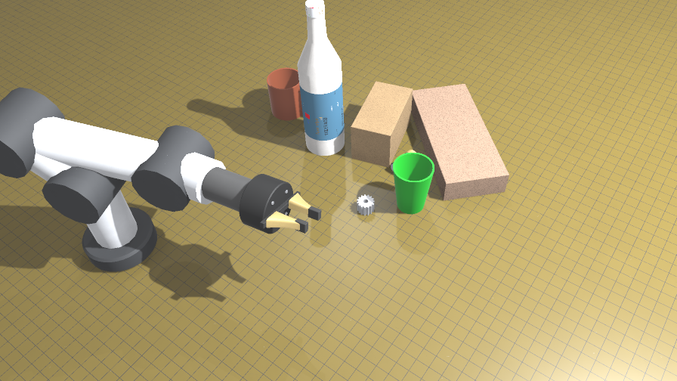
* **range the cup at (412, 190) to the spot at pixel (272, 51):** 581 mm.
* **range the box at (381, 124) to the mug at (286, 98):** 214 mm.
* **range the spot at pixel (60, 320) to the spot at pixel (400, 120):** 662 mm.
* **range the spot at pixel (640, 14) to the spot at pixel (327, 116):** 874 mm.
